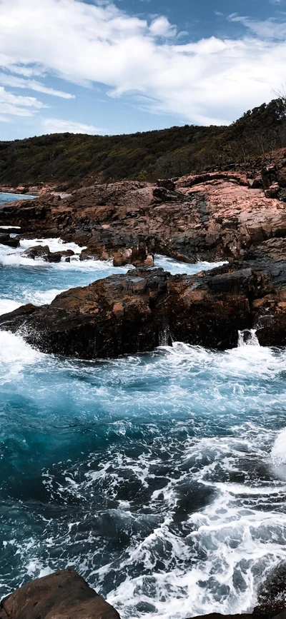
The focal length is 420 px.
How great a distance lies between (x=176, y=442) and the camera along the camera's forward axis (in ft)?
27.1

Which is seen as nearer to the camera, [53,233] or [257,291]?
[257,291]

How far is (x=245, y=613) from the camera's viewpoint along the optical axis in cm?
457

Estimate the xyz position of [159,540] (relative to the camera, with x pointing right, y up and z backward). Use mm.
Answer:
(223, -3195, -5848)

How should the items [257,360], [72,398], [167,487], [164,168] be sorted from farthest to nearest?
[164,168] → [257,360] → [72,398] → [167,487]

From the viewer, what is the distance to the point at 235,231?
26.1 meters

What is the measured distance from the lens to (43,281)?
20609 mm

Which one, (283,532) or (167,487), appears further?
(167,487)

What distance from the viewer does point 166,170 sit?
60031 mm

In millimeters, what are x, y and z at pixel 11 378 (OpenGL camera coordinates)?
(-3334, -1763, -10742)

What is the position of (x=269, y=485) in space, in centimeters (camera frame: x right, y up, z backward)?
(206, -288, -691)

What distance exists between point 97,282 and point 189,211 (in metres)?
19.5

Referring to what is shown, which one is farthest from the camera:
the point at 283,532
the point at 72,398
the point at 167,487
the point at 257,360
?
the point at 257,360

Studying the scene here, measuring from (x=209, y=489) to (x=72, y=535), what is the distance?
224cm

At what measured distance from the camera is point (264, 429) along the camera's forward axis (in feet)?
28.5

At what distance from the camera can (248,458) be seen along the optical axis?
761cm

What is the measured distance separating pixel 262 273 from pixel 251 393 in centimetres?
541

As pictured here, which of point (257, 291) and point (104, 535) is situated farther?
point (257, 291)

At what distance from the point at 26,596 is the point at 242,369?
8802 mm

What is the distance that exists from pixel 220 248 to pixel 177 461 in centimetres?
1962

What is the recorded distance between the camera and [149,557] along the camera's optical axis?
5.56 metres

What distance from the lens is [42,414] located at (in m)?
9.38

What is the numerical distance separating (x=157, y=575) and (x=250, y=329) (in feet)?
29.4
